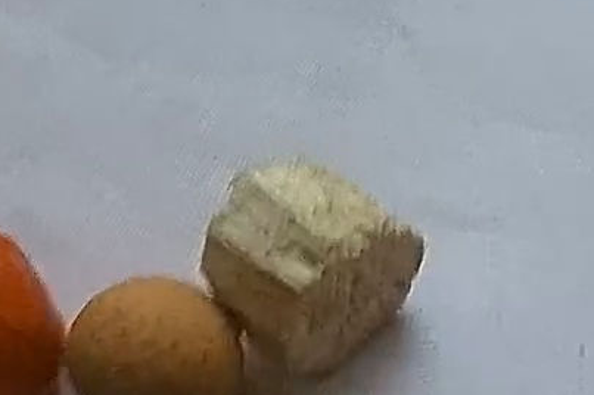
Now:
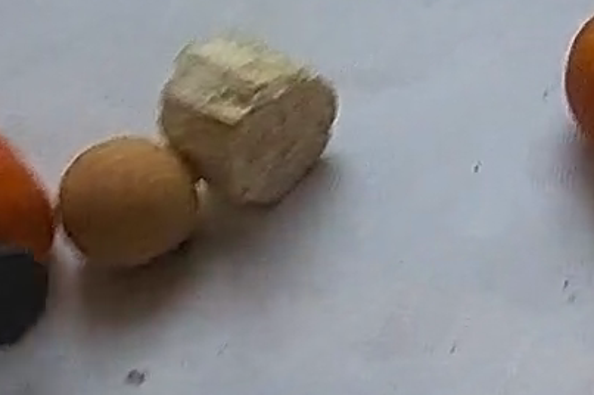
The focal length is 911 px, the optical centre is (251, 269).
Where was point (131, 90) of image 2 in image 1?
[168, 195]
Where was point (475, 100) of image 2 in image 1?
[585, 262]
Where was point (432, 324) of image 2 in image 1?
out of view
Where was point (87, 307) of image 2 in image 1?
out of view
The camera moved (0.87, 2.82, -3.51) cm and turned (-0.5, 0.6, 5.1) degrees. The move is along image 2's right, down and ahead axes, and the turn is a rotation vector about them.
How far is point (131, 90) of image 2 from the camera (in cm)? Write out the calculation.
Same point in image 1: (168, 195)
Lens distortion: small
Without the rotation = (168, 195) rotated by (0.5, -0.6, -5.1) degrees = (152, 195)
Disparity in y = 195 - 90 = 105 px
Pixels from centre = 195 - 269 = -74 px
Depth = (focal length * move down - pixels from centre * move ahead) / disparity = (911 * 2.82 - (-74) * (-3.51)) / 105 = (2569.02 - 259.74) / 105 = 2309.28 / 105 = 22.0 cm
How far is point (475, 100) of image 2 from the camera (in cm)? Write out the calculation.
Same point in image 1: (585, 262)
Lens distortion: too large to triangulate
Estimated depth ≈ 18.7 cm
